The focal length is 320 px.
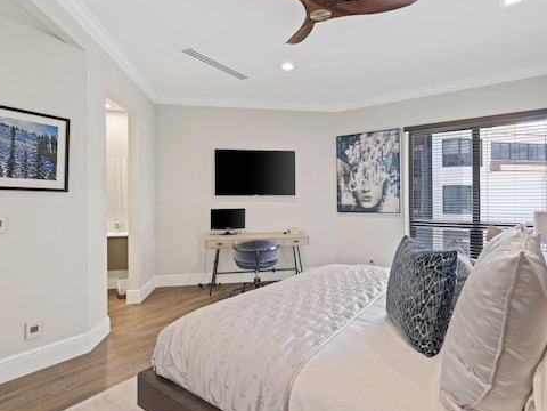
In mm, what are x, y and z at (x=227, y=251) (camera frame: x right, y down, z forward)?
(-634, 656, 4748)

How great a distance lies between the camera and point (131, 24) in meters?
2.78

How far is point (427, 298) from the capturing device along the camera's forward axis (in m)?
1.25

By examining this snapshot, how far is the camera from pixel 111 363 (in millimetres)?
2630

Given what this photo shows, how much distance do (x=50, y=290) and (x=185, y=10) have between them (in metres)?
2.35

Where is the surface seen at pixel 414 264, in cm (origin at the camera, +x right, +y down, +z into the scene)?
(63, 26, 138)

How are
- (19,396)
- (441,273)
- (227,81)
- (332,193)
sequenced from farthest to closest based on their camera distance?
(332,193) → (227,81) → (19,396) → (441,273)

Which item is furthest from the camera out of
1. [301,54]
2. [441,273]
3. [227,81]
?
[227,81]

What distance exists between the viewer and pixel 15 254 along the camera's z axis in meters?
2.49

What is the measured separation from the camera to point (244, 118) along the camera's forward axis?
4781mm

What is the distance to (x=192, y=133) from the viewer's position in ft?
15.4

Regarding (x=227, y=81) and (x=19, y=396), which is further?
(x=227, y=81)

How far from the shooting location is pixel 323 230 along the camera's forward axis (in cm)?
486

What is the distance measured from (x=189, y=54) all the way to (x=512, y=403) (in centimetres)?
353

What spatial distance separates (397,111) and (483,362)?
13.0 feet

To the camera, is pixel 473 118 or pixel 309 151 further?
pixel 309 151

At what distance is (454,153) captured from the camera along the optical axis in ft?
12.6

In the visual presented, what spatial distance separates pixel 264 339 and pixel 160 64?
3215 millimetres

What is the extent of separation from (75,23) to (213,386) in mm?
2771

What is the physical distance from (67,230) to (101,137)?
2.93 ft

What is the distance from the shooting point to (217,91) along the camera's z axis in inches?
174

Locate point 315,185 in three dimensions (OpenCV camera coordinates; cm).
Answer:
(65, -31, 485)

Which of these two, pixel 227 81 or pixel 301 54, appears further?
pixel 227 81
